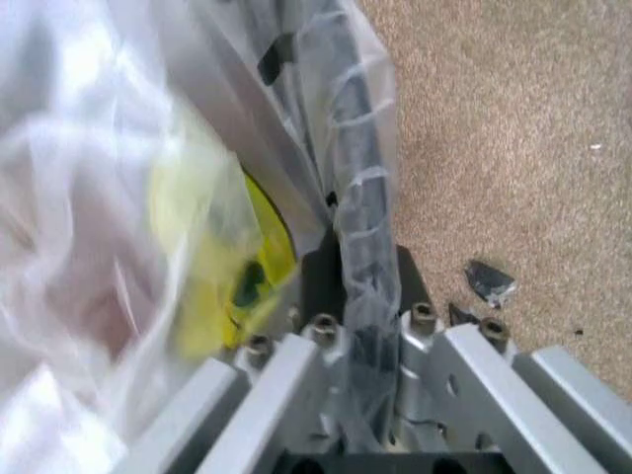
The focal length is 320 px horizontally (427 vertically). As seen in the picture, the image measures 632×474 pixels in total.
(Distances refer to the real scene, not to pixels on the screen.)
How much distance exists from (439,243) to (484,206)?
48mm

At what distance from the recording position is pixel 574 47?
0.299 metres

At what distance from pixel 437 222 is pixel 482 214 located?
0.041 m

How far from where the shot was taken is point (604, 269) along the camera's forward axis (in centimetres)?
28.0

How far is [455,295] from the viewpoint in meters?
0.302

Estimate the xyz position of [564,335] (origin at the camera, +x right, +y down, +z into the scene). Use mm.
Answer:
(224, 62, 282)

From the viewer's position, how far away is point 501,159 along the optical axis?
304 mm

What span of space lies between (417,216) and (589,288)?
154 millimetres

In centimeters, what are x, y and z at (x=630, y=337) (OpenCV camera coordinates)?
(27.4, 6.1, 27.3)

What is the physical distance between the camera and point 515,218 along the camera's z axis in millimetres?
297

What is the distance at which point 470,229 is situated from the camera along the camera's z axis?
0.304 m

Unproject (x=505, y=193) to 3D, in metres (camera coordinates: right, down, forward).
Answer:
(0.182, -0.034, 0.300)

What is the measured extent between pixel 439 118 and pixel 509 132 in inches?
2.53

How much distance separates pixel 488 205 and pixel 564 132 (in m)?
0.085

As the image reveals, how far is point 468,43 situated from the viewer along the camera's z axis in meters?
0.319

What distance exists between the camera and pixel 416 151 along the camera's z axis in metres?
0.320

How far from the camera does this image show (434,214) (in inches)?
12.26
